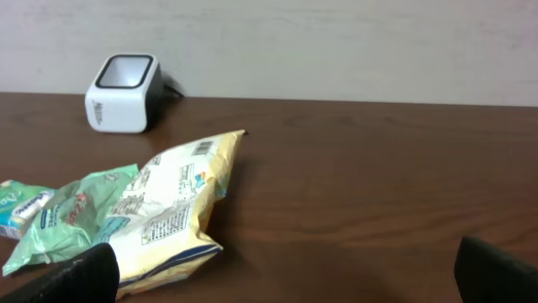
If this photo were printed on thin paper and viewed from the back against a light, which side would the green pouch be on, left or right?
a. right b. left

a

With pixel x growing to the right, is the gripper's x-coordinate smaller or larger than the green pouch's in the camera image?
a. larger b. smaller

a

